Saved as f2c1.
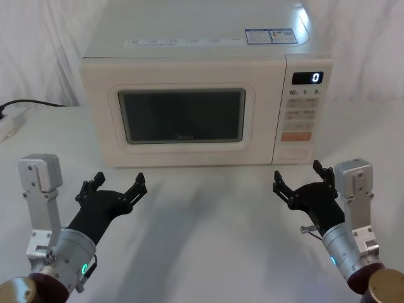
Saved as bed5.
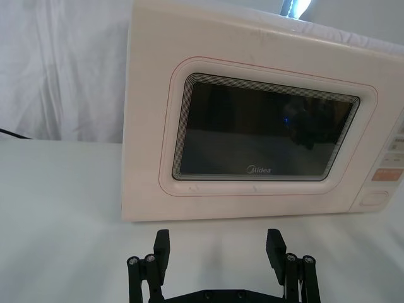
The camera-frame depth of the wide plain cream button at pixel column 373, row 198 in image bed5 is 40.3 centimeters.
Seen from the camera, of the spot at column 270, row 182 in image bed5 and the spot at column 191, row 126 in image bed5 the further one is the spot at column 270, row 182 in image bed5.
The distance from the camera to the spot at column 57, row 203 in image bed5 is 33.1 centimeters.
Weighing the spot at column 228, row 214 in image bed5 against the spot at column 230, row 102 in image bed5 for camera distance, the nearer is the spot at column 230, row 102 in image bed5.
